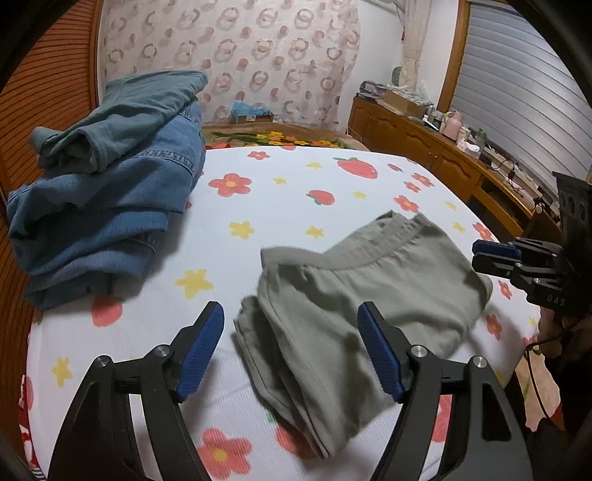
is the flower-print sheet near (281, 207) nearer to camera compared to the wooden cabinet near (437, 159)
(Y/N) Y
From the camera's point of view, is point (235, 82) or point (119, 316) farther away? Reply in plain English. Looks like point (235, 82).
Check: point (351, 177) nearer than 21 centimeters to camera? (Y/N) N
how far past point (265, 173) is point (275, 117), depth-wise
Reply in plain English. Close to 153.0 centimeters.
What depth would a depth sensor at the camera report for point (404, 299)? Reply in plain English. The depth is 15.9 centimeters.
Based on this photo, what's the distance between point (265, 173) and the wooden cabinet near (437, 159)? Reply in plain English. About 146.2 centimeters.
Where along the depth axis is point (312, 358), counting from the camera? Reply in plain English. That's 12.1 centimeters.
Calculate the distance from the flower-print sheet near (281, 207) to point (275, 117). Reply in plain English. That's roughly 195.7 centimeters.
